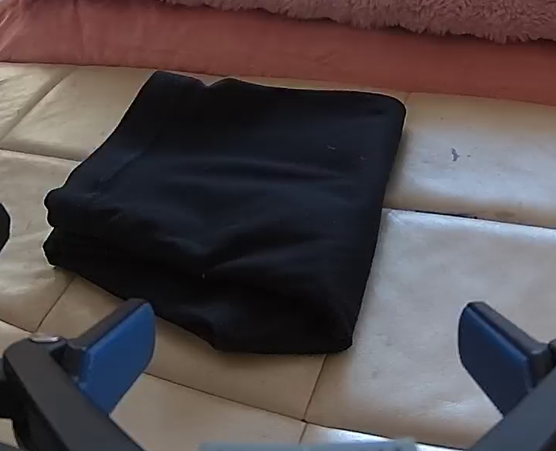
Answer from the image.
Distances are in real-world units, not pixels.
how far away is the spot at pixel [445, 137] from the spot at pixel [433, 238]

11.8 cm

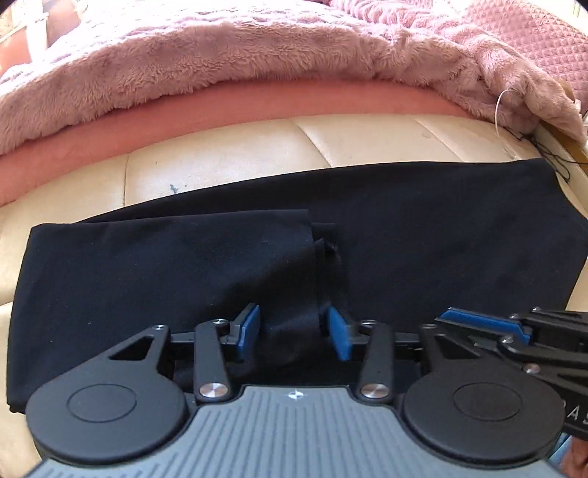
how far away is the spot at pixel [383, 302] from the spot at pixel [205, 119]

28.6 cm

